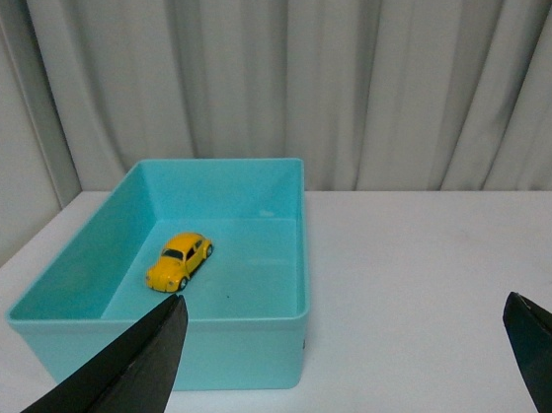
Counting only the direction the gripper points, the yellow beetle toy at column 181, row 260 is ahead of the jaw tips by 29.6 centimeters.
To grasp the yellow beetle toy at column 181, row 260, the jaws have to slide left.
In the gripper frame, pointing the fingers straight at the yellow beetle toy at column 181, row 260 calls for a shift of 15.2 centimeters left and 20.9 centimeters down.
